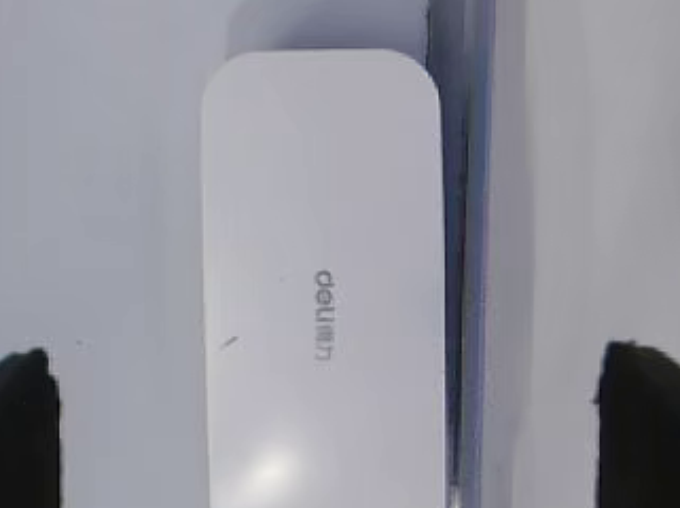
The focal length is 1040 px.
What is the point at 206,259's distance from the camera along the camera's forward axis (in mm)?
268

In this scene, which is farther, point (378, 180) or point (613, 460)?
point (378, 180)

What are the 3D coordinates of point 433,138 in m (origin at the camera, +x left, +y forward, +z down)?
(-0.024, 0.267, -0.030)

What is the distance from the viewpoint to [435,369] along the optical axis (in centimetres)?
27.1

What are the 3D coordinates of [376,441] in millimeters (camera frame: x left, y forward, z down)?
(-9, 273, 48)

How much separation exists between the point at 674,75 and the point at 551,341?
0.085m

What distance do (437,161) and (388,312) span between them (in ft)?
0.134

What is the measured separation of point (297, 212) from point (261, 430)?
5.7 centimetres

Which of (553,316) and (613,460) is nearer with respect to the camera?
(613,460)

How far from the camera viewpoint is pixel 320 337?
269 mm

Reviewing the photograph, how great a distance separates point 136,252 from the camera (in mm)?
295

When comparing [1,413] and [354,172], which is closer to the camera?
[1,413]

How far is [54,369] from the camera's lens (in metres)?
0.298

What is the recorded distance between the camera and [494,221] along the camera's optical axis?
0.995 feet

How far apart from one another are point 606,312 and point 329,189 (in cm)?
9.6

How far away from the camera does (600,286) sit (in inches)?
12.02

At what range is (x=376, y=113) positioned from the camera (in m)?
0.266

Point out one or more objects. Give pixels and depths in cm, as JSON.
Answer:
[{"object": "eraser", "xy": [325, 386], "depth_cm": 27.1}]
